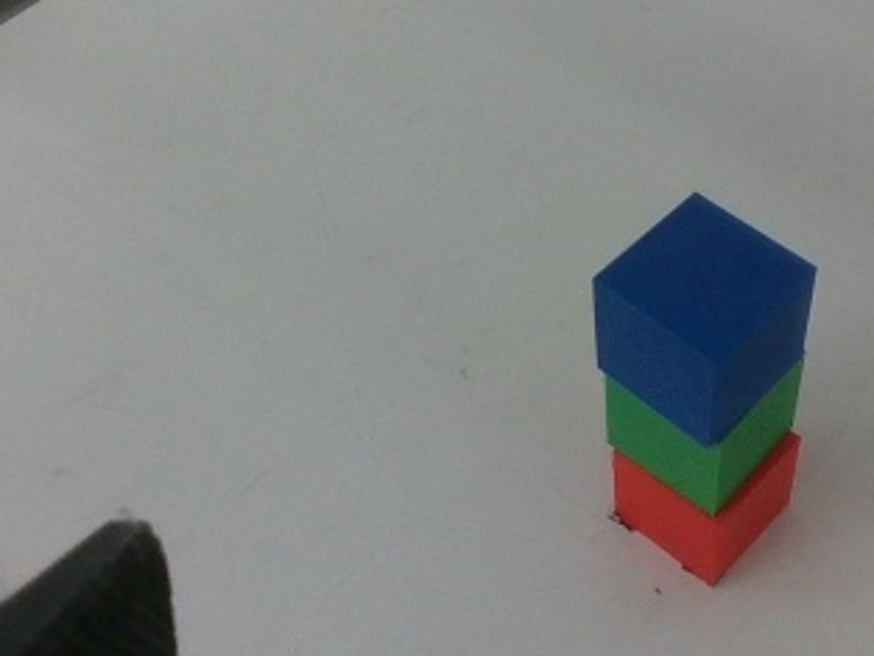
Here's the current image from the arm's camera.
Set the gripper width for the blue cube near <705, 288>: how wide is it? About 6.7 cm across.
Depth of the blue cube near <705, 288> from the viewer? About 39.1 cm.
